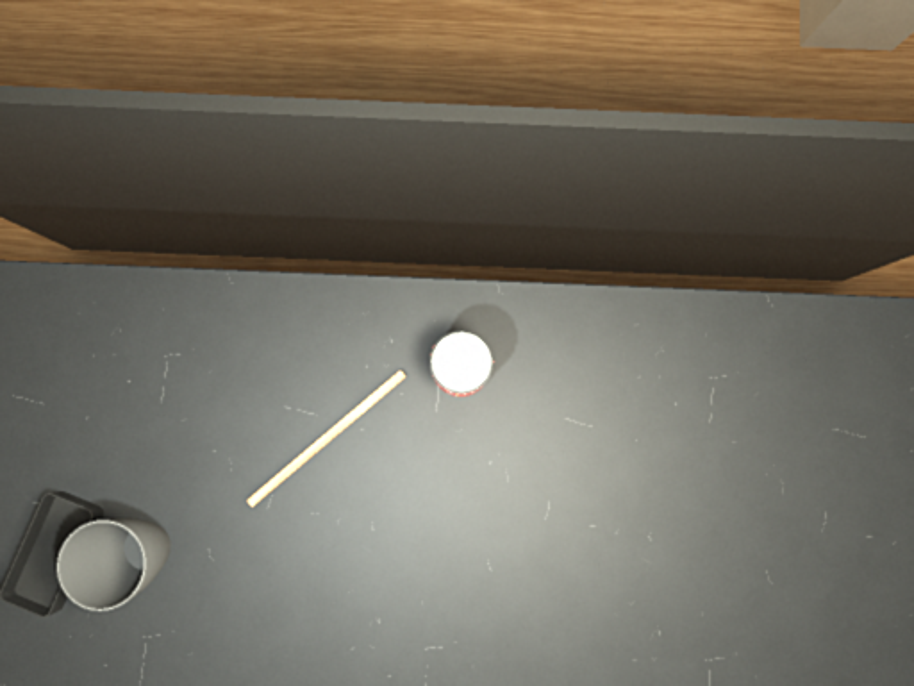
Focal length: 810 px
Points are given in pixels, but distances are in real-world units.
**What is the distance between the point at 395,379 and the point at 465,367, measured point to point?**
131 millimetres

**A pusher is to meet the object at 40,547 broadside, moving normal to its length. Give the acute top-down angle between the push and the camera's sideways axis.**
19 degrees

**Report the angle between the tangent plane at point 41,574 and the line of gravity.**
90 degrees

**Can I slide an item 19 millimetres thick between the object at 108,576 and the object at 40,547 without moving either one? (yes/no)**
yes

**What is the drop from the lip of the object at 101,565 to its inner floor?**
133 millimetres

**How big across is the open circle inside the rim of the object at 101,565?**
93 millimetres

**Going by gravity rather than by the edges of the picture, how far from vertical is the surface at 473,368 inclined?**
90 degrees

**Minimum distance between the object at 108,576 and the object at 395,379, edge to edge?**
105 millimetres

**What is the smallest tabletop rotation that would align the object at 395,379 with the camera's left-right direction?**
40 degrees

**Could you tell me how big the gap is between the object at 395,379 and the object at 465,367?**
35 millimetres

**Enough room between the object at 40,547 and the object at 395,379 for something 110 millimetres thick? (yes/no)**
yes

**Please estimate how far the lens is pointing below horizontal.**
84 degrees

